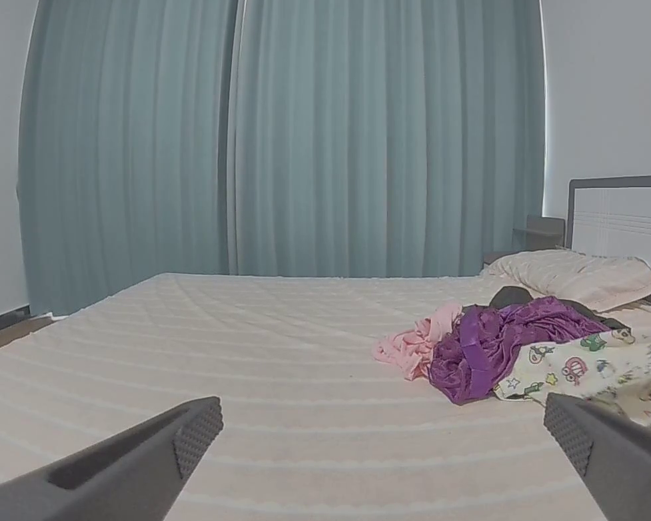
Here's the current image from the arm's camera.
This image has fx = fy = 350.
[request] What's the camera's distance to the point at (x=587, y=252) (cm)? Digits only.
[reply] 127
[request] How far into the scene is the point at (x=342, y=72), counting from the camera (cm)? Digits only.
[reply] 167
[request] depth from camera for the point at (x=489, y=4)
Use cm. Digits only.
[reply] 151
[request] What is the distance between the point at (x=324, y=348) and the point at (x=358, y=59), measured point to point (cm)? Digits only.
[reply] 153
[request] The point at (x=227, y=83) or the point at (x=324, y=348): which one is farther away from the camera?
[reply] point at (x=227, y=83)
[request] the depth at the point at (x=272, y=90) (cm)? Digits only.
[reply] 172
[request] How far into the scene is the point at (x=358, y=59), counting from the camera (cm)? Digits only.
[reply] 165
